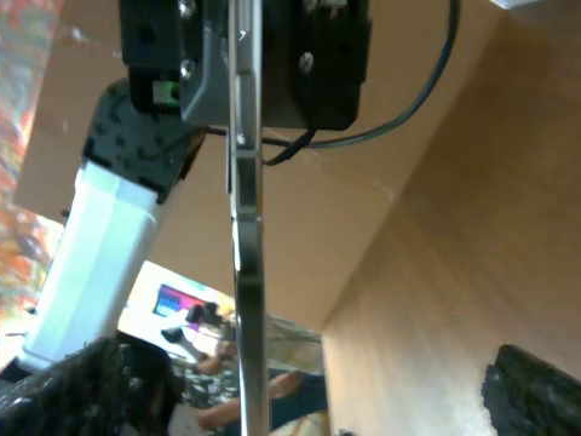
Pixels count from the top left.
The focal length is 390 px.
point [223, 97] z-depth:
13.7 centimetres
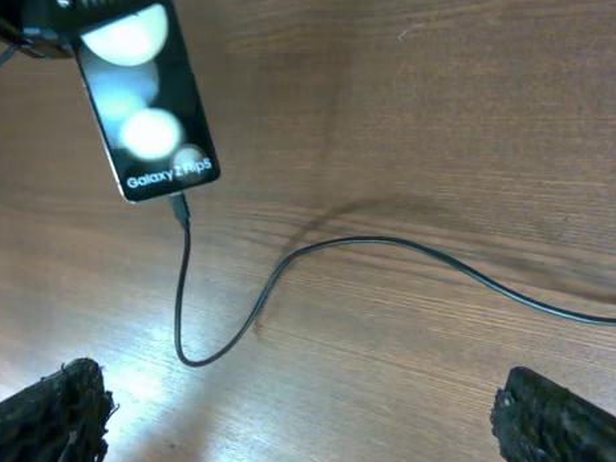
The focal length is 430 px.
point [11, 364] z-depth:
59.1 centimetres
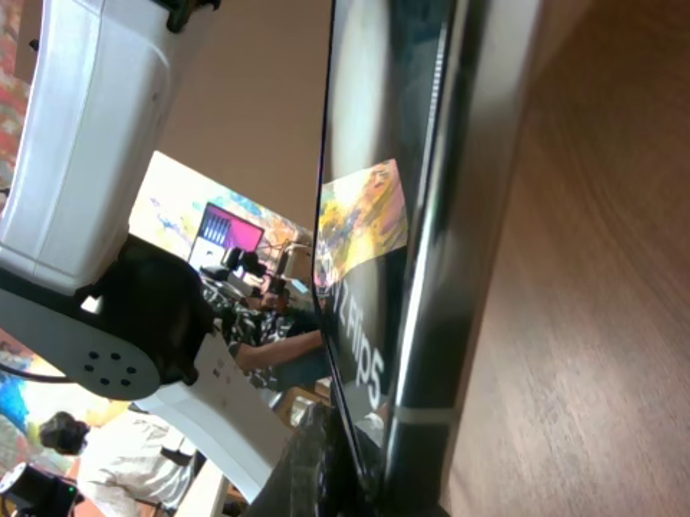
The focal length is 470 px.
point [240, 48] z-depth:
70.5 centimetres
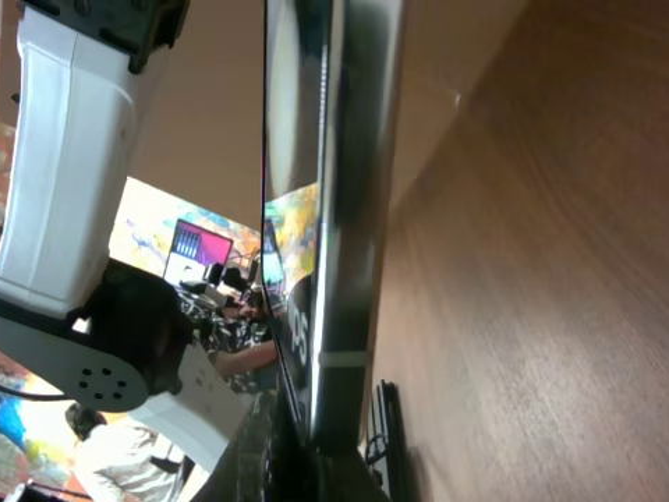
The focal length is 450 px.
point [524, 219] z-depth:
50.9 centimetres
